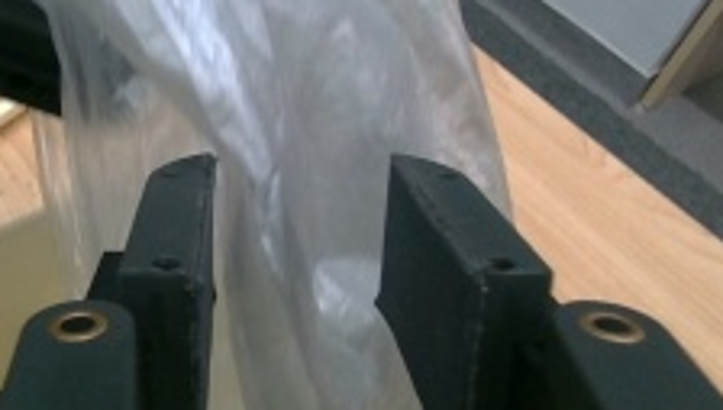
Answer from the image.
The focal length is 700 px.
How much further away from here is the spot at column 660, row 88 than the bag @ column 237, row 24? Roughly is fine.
roughly 1.43 meters

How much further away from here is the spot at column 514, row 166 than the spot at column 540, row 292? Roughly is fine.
roughly 0.39 meters

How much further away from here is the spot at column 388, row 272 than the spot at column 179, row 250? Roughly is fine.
roughly 0.03 meters

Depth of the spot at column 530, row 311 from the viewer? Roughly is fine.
roughly 0.08 meters

